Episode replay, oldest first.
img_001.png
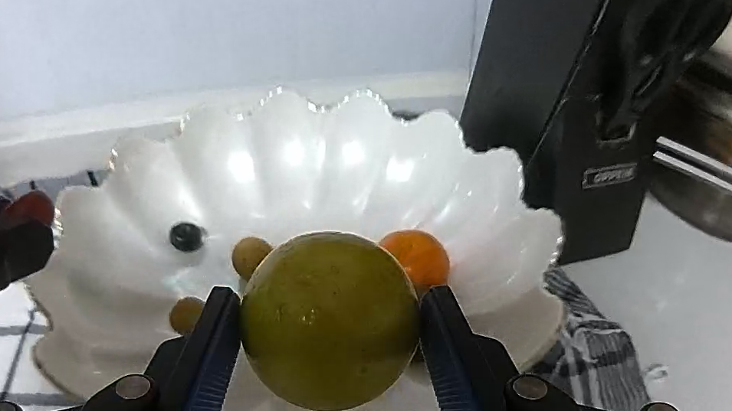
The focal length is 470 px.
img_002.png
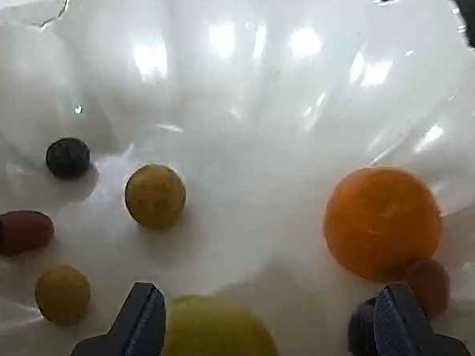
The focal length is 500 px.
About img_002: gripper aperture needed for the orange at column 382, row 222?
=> Measured across, the orange at column 382, row 222 comes to 4.4 cm.
